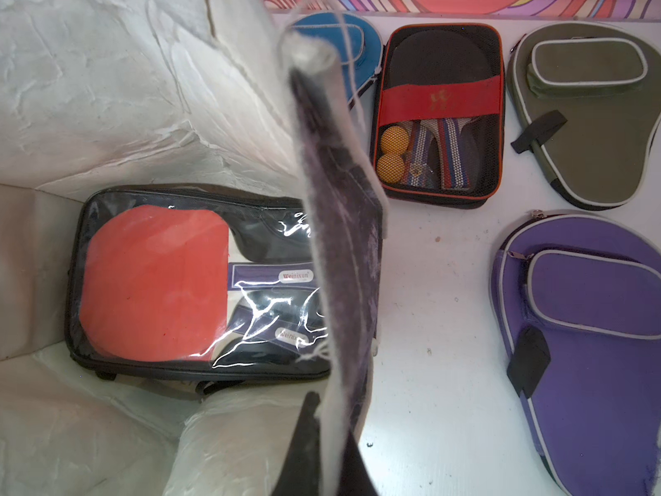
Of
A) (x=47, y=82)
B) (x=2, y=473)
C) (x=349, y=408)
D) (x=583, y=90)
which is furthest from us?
(x=583, y=90)

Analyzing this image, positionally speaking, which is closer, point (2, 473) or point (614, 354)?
point (2, 473)

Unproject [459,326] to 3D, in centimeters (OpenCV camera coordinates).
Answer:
(16.0, 9.1, 35.1)

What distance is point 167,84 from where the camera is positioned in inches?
5.88

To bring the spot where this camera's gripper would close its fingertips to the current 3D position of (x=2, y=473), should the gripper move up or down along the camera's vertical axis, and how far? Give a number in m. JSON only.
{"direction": "down", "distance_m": 0.084}

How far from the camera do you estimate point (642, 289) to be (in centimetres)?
33.2

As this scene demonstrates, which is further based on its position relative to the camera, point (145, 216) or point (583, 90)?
point (583, 90)

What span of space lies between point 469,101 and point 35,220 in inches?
20.74

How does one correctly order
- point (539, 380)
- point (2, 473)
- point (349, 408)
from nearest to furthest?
point (349, 408)
point (2, 473)
point (539, 380)

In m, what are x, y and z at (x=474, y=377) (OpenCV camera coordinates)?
(0.169, 0.142, 0.333)

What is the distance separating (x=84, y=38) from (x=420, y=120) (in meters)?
0.38

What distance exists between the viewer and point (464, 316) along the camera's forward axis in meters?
0.35

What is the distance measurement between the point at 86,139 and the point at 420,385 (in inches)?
15.25

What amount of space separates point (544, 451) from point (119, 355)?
1.400 feet

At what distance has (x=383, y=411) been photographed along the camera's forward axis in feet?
1.09

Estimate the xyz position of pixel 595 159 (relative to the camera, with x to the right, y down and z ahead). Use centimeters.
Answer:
(35.5, -11.1, 38.6)

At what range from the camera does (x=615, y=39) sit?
16.85 inches

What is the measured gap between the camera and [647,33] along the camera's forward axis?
462mm

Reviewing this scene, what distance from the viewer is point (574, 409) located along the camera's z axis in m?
0.30

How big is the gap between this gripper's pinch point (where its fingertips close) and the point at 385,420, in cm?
28.0

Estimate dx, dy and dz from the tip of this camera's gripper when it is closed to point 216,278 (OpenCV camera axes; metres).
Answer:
(-0.101, -0.025, 0.153)

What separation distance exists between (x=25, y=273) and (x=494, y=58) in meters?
0.62

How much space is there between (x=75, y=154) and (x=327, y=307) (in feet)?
0.81

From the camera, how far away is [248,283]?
24.7 centimetres

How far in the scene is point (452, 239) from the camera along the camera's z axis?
0.38 m

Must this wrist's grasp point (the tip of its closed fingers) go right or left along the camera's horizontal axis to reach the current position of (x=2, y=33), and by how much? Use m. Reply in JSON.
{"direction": "left", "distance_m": 0.149}
